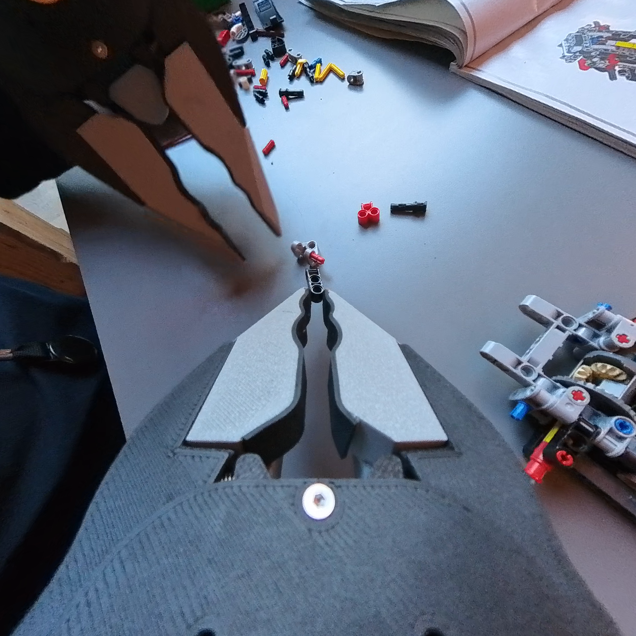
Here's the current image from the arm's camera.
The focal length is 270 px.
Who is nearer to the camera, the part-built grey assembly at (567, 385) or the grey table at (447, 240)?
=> part-built grey assembly
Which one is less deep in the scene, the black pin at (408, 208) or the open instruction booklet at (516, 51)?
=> black pin
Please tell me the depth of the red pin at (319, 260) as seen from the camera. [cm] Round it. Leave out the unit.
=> 18
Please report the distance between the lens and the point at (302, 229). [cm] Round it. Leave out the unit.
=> 20
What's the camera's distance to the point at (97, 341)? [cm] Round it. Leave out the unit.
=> 24
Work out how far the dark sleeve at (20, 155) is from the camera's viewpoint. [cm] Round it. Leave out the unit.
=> 22
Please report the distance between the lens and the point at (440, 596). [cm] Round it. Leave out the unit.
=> 4
